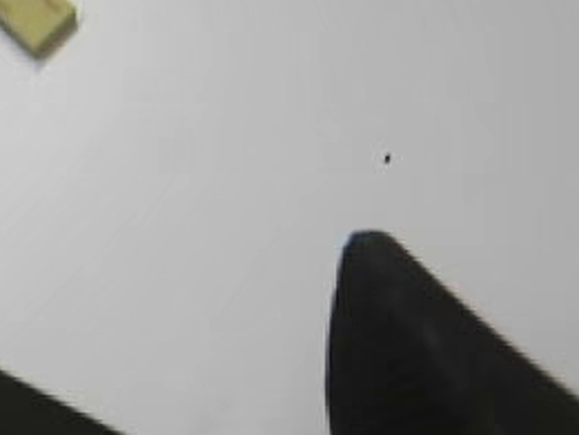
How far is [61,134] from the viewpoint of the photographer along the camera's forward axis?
358 millimetres

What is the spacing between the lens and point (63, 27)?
1.174 feet

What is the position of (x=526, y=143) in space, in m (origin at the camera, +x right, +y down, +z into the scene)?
(0.078, -0.025, 0.380)

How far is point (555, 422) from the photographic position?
0.088 m

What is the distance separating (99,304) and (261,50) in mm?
103

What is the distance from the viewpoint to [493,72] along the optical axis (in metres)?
0.384

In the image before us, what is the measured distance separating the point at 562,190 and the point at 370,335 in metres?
0.282

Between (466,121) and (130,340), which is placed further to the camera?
(466,121)

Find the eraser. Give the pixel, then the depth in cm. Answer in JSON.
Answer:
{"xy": [23, 3], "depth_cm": 35.4}

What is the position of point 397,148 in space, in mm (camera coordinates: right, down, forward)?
(36, -23, 373)

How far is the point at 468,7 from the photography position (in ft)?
1.273

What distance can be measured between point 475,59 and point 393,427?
0.294 meters

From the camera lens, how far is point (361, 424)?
4.47 inches

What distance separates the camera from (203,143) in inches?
14.32

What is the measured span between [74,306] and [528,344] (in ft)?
0.470

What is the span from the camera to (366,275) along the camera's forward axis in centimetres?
11.0
